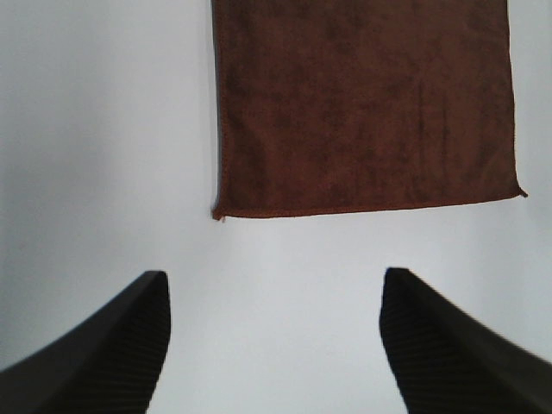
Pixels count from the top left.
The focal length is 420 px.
Range to the towel @ [362, 103]?
A: 22.8 cm B: 32.2 cm
B

Range to the spot at pixel [492, 198]?
A: 22.1 cm B: 41.5 cm
B

Range to the spot at pixel [465, 353]?
A: 7.7 cm B: 11.9 cm
A

Range to the spot at pixel [122, 47]?
A: 13.2 cm B: 22.8 cm
B

Range to the spot at pixel [233, 40]?
A: 26.4 cm B: 47.5 cm
A

